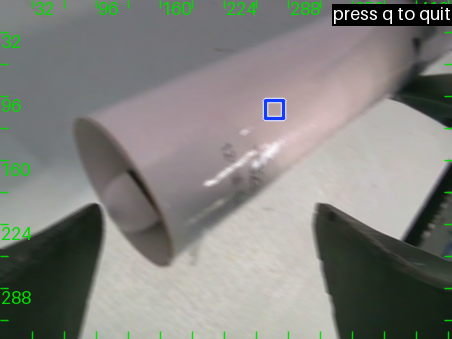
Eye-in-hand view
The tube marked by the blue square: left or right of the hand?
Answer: right
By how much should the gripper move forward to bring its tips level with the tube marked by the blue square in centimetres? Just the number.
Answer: 2.8
